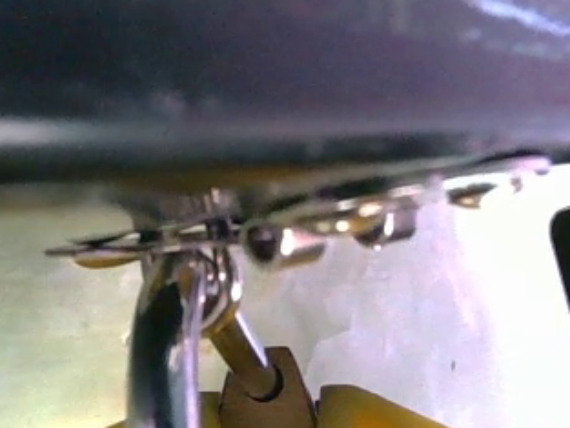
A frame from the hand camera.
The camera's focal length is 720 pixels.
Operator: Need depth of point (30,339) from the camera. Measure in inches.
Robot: 4.8
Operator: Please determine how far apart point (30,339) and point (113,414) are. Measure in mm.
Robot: 23
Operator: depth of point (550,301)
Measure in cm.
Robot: 36.3
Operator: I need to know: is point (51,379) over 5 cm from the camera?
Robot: yes
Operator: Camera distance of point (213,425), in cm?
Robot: 8.2
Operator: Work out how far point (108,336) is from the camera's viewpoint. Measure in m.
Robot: 0.134
